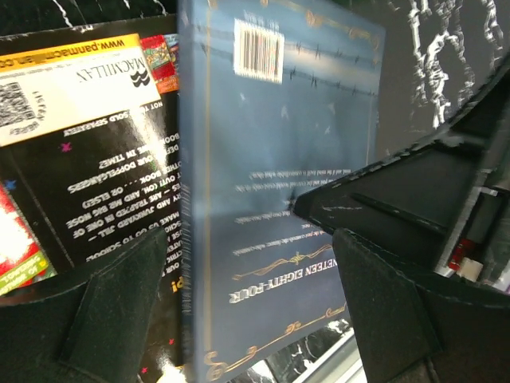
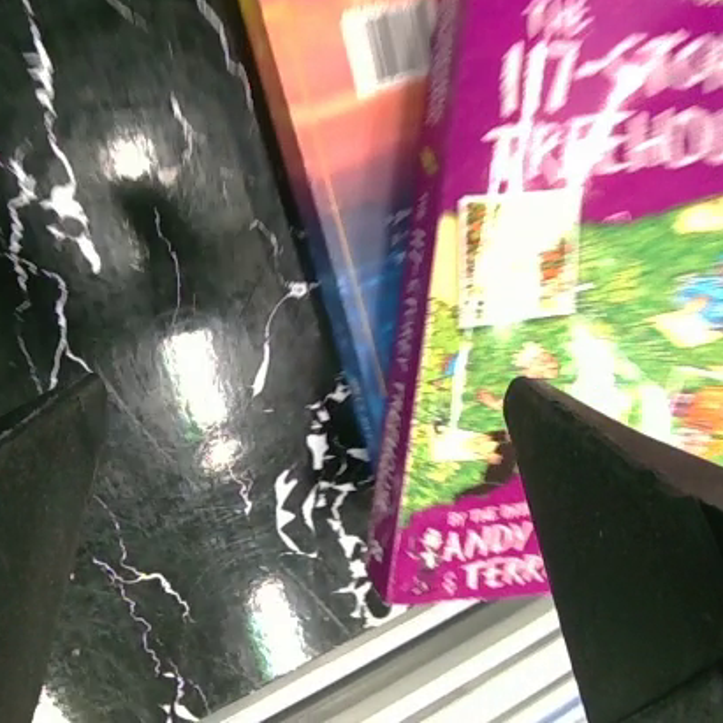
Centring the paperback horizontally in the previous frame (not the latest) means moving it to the right.
